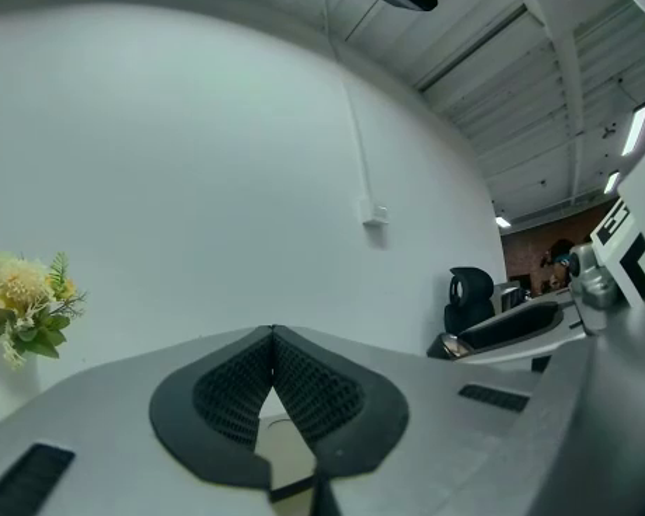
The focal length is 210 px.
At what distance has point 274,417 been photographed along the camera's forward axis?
407mm

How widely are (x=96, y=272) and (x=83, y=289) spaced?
0.04 metres

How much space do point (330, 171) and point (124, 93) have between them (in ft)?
2.22

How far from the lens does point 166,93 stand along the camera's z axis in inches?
14.56

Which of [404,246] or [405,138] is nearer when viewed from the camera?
[404,246]

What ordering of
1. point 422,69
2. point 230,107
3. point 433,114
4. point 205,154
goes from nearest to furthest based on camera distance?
point 205,154
point 230,107
point 422,69
point 433,114

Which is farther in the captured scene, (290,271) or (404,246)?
(404,246)

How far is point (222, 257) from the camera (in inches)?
17.22

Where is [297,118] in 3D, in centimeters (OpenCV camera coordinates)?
(-6.6, -47.4, 62.4)

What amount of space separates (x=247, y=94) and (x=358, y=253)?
62.7 centimetres

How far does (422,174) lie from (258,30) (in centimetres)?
108.0

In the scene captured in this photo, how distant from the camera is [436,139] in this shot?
1.34m

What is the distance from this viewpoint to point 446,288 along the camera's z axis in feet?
3.31

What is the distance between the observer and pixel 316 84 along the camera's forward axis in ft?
2.35

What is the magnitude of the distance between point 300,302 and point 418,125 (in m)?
1.36

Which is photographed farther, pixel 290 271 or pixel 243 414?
pixel 290 271

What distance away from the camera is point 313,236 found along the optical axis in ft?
1.94

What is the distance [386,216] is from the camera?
0.73 m

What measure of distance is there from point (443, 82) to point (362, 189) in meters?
1.56

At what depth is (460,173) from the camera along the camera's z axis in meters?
1.48

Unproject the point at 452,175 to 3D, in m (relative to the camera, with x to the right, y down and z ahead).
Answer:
(0.914, -0.526, 1.340)

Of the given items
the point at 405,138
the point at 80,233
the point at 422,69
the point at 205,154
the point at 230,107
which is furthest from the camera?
the point at 422,69

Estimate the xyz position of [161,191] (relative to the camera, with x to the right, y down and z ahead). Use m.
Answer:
(-0.353, -0.143, 0.365)
